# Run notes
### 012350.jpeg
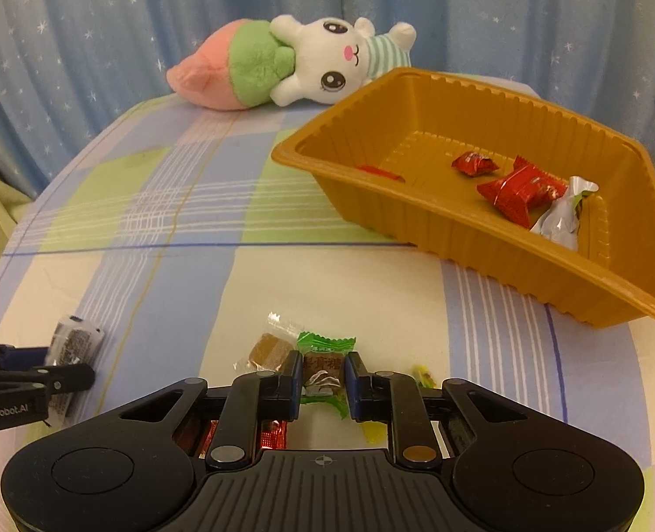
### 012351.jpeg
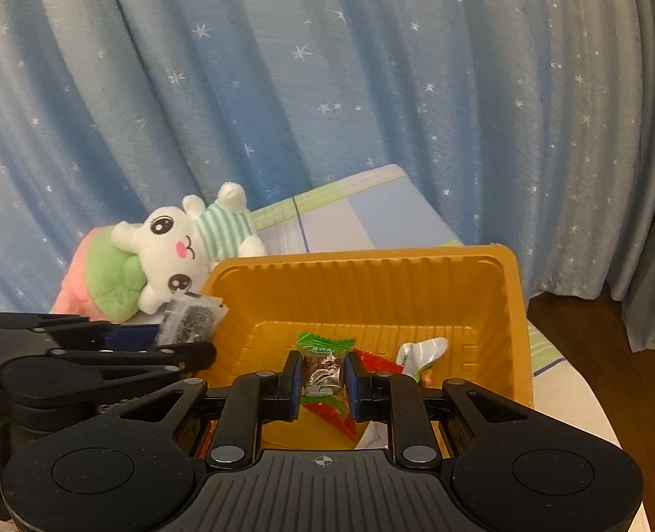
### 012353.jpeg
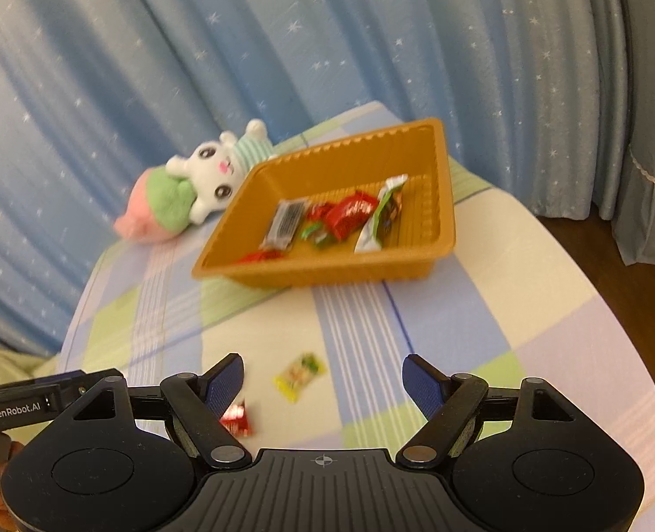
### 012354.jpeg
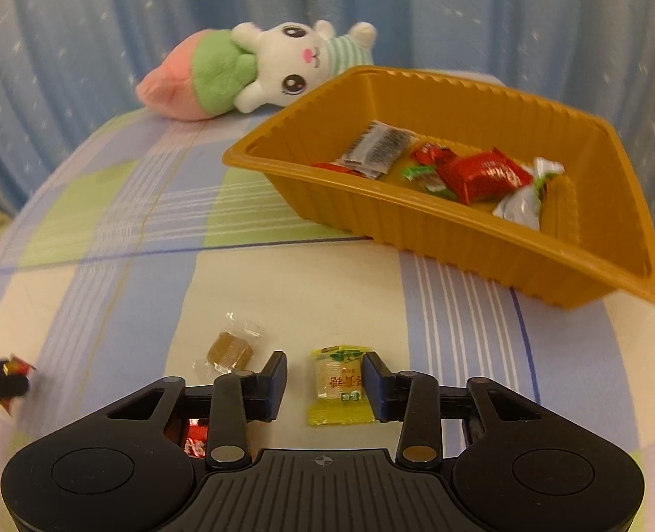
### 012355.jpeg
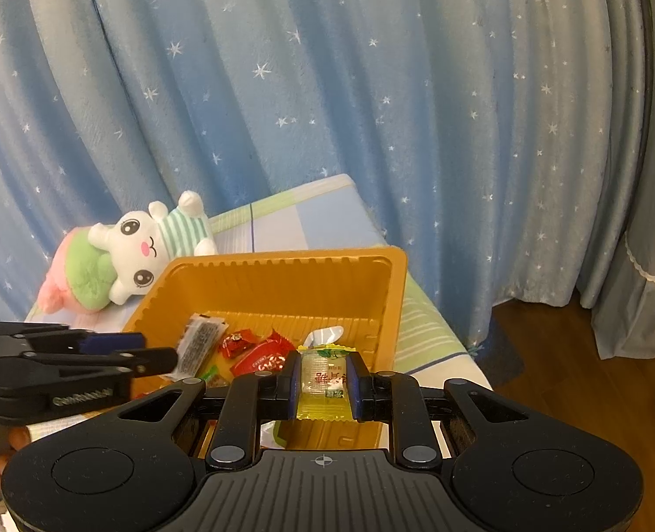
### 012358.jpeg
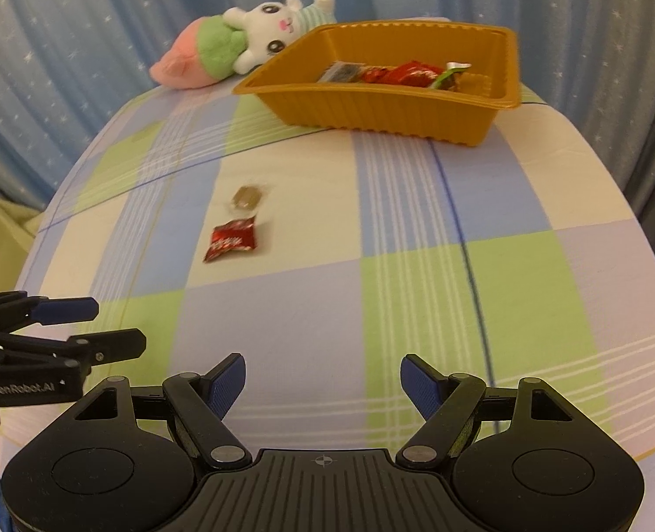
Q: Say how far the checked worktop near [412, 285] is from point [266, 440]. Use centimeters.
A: Best guess: 13.5 cm.
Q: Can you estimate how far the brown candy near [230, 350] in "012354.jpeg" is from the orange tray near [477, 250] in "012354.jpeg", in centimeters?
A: Looks like 14.8 cm.
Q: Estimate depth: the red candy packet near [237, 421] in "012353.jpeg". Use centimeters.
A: Looks like 26.4 cm.
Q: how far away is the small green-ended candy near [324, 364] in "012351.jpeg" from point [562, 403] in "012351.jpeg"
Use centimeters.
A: My estimate is 19.1 cm.
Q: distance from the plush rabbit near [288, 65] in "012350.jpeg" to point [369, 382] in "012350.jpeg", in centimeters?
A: 38.8 cm
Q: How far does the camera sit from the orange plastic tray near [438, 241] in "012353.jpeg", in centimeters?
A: It's 23.4 cm away.
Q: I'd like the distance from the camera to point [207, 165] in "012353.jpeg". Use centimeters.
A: I'd estimate 49.6 cm.
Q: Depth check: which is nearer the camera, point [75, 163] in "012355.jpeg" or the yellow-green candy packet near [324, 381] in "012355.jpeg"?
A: That's the yellow-green candy packet near [324, 381] in "012355.jpeg".
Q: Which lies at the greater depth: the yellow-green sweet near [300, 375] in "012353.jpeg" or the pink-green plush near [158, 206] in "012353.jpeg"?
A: I think the pink-green plush.
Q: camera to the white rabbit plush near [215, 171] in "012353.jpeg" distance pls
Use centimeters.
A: Estimated at 50.0 cm.
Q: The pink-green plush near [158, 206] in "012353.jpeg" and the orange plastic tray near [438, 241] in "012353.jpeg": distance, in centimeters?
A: Looks like 45.7 cm.
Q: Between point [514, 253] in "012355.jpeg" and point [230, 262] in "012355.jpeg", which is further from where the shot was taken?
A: I'd go with point [514, 253] in "012355.jpeg".
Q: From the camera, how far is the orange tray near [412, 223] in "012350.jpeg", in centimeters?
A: Its depth is about 19.5 cm.
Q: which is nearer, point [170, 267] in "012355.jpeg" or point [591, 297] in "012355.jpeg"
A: It's point [170, 267] in "012355.jpeg".
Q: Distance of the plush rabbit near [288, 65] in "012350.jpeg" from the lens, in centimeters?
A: About 35.2 cm.
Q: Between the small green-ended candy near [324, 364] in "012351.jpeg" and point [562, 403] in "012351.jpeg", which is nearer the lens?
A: That's the small green-ended candy near [324, 364] in "012351.jpeg".
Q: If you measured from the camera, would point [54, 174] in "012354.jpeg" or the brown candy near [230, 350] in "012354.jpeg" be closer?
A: The brown candy near [230, 350] in "012354.jpeg" is closer.
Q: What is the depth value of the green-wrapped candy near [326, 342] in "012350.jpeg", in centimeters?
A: About 15.3 cm from the camera.
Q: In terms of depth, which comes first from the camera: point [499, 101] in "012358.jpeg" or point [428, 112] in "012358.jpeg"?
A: Pretty sure it's point [499, 101] in "012358.jpeg".
